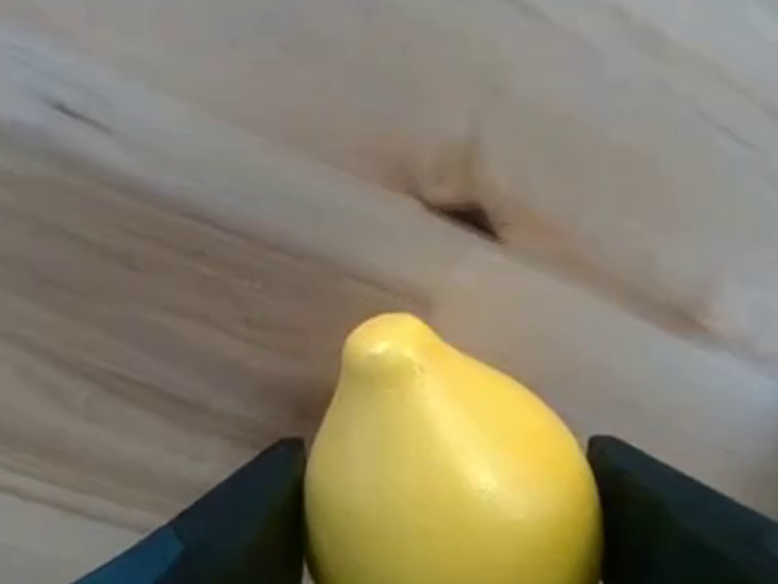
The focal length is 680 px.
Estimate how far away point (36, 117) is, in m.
0.094
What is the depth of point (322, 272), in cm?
10.6
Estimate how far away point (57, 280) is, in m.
0.104
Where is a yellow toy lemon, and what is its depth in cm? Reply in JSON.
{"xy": [449, 484], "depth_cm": 8.5}
